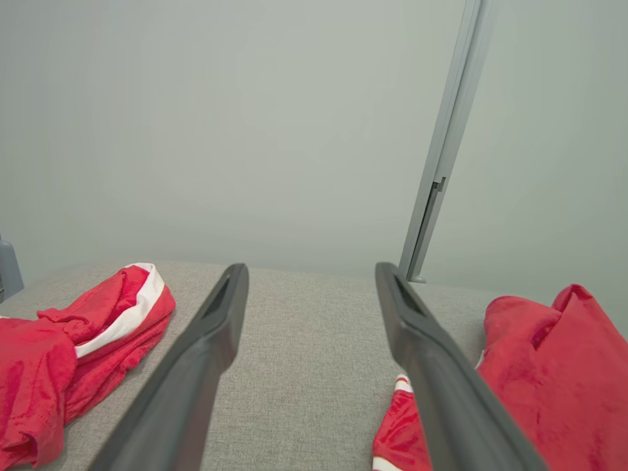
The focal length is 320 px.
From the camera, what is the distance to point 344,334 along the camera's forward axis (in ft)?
1.159

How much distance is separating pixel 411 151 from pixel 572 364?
21.13 inches

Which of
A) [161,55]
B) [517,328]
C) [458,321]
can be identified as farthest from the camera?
[161,55]

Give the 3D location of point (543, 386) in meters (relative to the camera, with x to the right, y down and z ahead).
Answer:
(0.198, 0.131, 0.264)

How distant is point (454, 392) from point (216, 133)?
720mm

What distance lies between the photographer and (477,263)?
0.834 meters

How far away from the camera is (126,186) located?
2.383ft

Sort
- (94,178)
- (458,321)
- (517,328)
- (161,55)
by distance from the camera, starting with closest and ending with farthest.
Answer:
1. (517,328)
2. (458,321)
3. (161,55)
4. (94,178)

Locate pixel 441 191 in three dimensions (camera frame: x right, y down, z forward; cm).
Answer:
(30.4, -10.4, 76.5)

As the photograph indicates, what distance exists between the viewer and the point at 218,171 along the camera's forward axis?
72.2 cm

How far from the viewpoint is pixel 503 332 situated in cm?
29.6

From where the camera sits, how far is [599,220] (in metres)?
0.786

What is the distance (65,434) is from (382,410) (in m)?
0.240

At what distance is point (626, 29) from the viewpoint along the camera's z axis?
0.637 metres

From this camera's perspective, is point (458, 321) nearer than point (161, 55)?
Yes

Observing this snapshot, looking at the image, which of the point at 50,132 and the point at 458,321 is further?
the point at 50,132

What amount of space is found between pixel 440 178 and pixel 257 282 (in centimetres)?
52.1

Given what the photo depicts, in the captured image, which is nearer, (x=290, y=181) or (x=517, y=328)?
(x=517, y=328)

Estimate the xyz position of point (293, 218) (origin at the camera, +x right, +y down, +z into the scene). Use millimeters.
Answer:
(-49, -41, 766)

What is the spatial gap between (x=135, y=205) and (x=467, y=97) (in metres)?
0.774

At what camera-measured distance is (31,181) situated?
0.714 meters

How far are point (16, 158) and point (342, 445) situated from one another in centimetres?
88.1

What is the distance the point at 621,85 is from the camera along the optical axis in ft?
2.215
